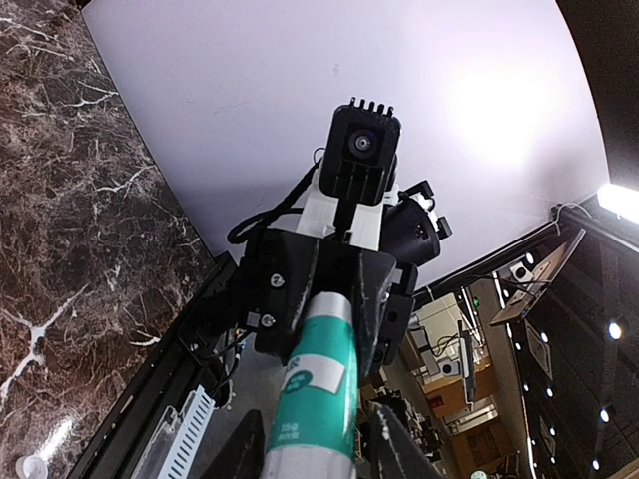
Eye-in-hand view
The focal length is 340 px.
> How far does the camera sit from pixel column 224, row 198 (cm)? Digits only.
70.6
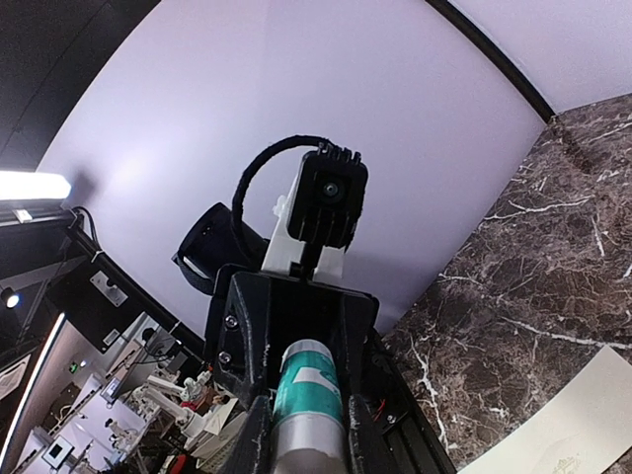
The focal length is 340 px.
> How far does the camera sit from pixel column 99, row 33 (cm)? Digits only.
225.8
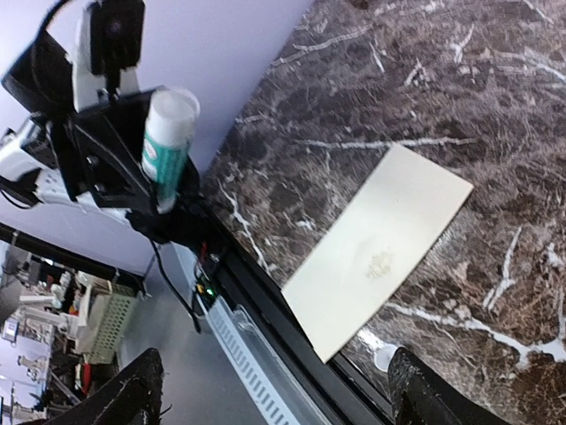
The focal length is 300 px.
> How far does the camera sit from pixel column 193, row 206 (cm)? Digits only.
64.0
